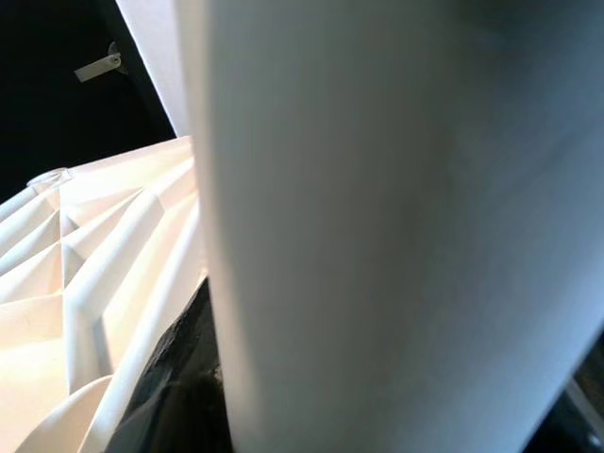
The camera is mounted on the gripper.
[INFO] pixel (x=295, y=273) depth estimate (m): 0.062
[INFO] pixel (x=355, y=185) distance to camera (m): 0.058
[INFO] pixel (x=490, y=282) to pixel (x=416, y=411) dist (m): 0.026
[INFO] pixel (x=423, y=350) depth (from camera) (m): 0.063
